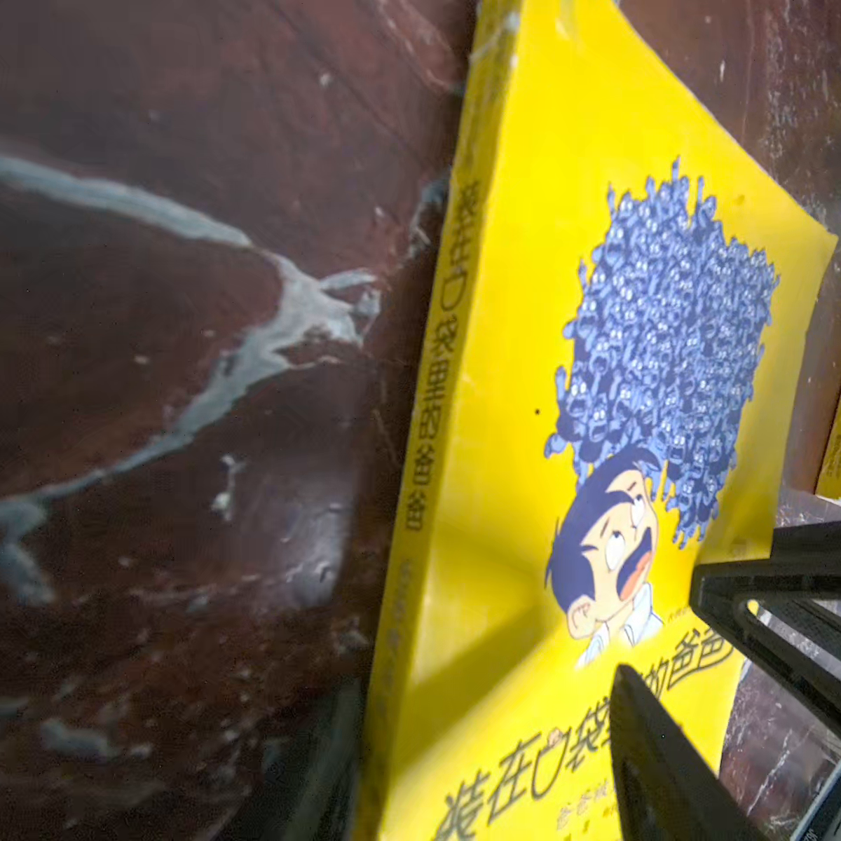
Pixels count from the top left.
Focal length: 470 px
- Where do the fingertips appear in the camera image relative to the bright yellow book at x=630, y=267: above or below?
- below
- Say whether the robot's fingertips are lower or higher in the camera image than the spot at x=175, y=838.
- higher
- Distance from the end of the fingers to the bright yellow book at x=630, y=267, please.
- 9.0 cm
